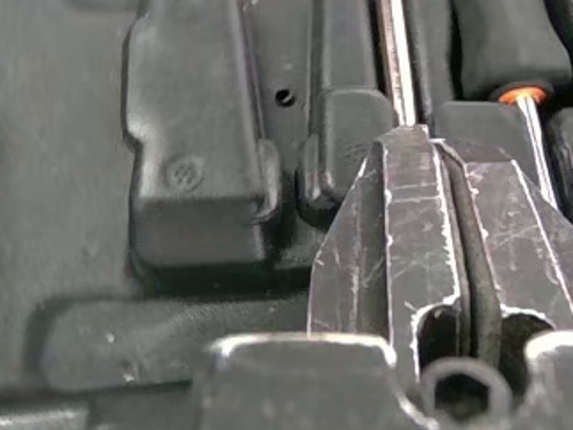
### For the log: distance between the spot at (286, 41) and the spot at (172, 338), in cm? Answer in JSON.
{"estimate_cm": 5.6}

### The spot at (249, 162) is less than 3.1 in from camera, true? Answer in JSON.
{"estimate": false}

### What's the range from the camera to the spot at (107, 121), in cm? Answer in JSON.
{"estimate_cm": 13.4}

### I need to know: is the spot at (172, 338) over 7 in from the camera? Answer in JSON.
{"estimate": false}

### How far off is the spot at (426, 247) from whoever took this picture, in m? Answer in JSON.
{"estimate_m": 0.069}

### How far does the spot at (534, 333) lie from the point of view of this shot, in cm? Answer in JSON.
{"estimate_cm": 6.3}

